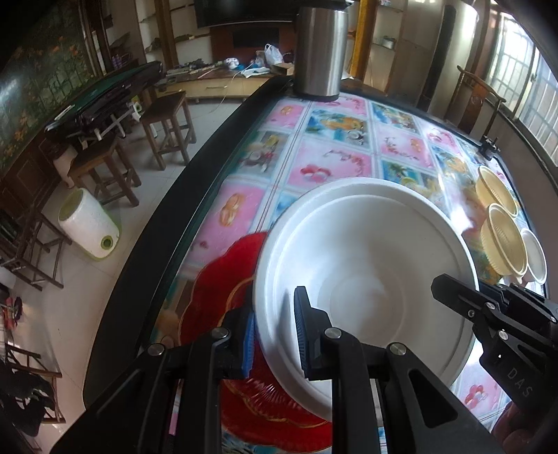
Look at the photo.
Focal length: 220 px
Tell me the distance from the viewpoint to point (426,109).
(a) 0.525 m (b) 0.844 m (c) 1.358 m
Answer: c
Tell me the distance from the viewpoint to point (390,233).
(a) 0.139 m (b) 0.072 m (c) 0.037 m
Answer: a
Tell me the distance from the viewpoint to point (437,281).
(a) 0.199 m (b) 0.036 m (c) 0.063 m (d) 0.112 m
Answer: d
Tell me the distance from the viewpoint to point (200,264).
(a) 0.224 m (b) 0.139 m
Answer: a
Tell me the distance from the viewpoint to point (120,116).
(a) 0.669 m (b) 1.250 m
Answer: b
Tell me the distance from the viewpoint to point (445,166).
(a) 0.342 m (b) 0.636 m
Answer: a
